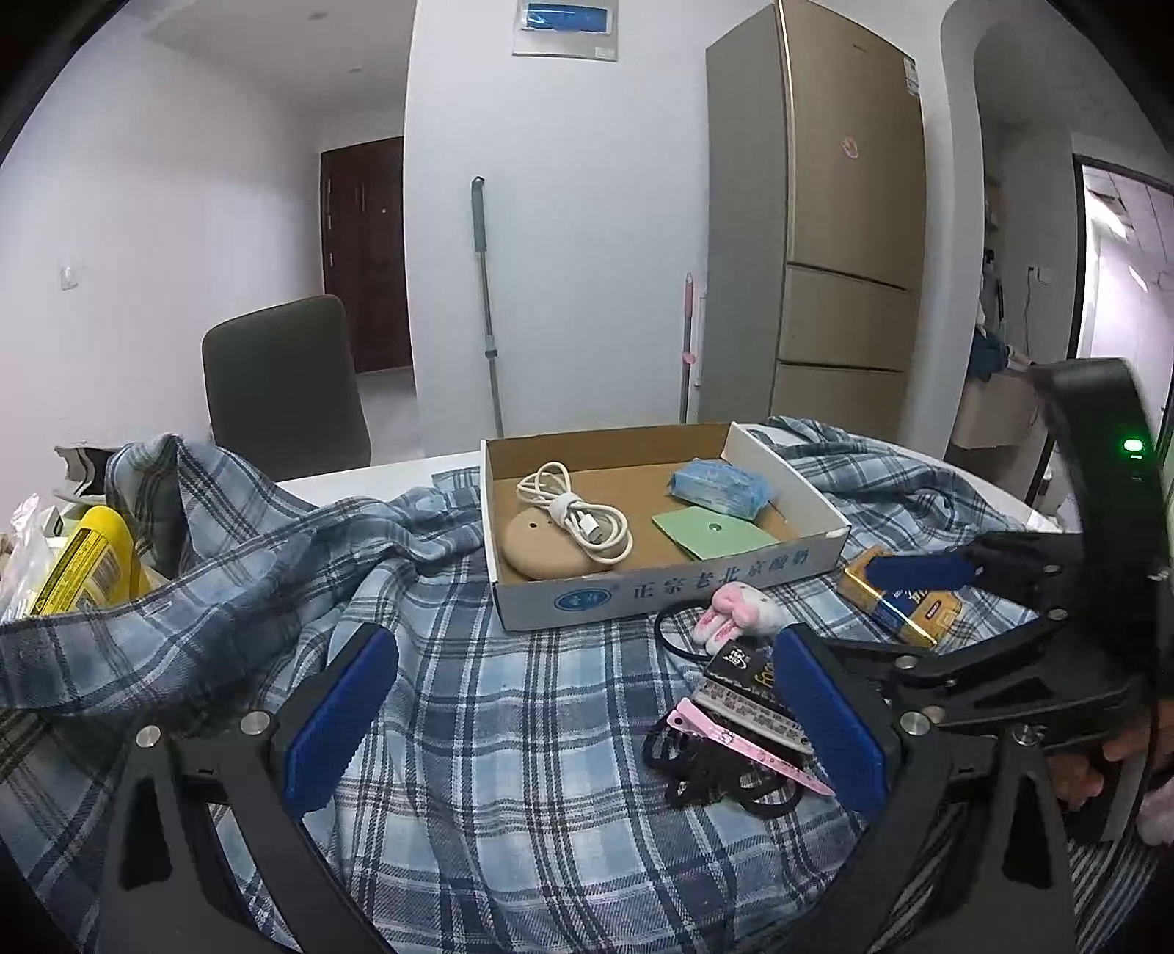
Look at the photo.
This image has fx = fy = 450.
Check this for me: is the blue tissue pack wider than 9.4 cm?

No.

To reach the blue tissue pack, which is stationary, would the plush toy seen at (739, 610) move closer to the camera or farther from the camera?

farther

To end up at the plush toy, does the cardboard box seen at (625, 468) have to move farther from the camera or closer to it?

closer

